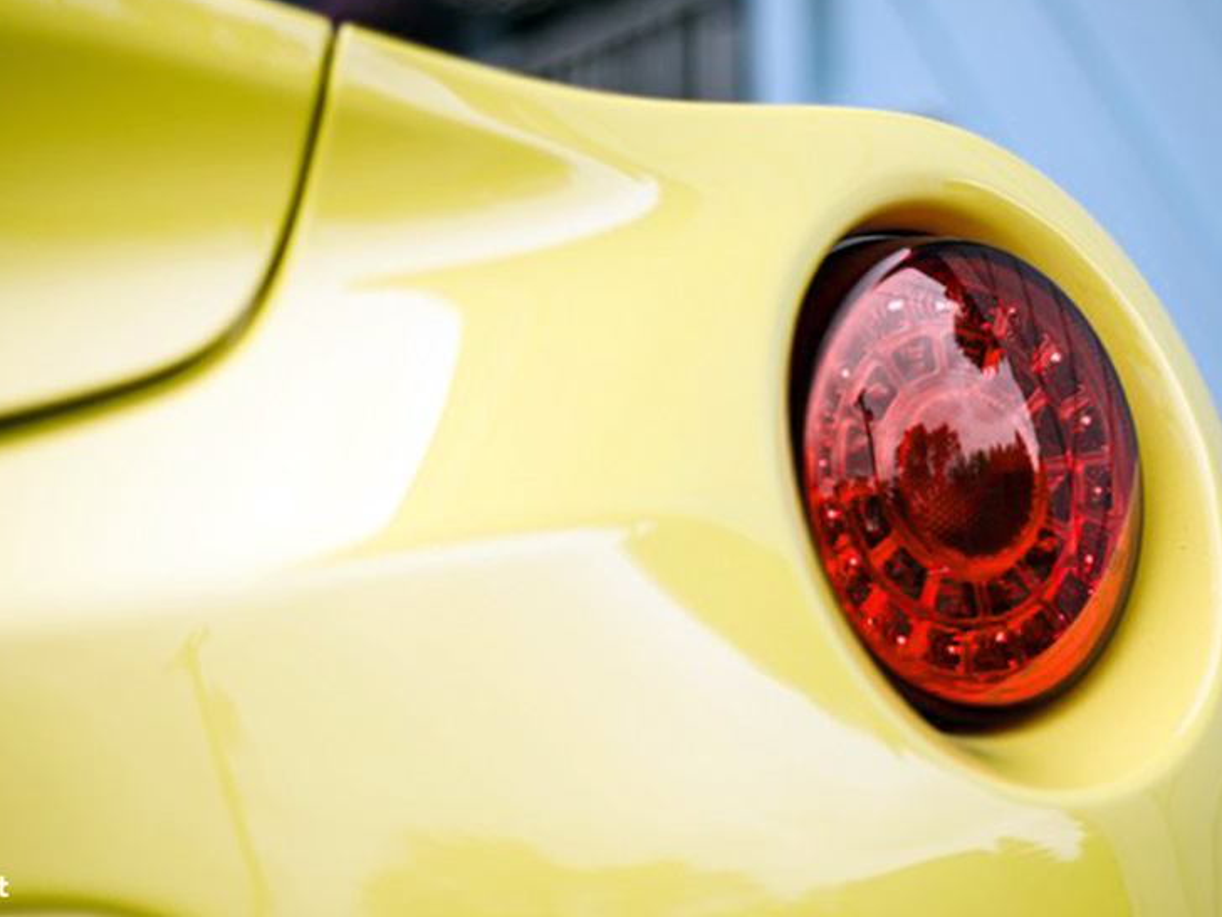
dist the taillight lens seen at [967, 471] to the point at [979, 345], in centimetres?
about 4.8 cm
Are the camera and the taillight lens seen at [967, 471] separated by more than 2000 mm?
no
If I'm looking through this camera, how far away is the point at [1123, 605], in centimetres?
about 71.0 cm
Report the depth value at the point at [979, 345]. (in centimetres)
about 67.9 cm
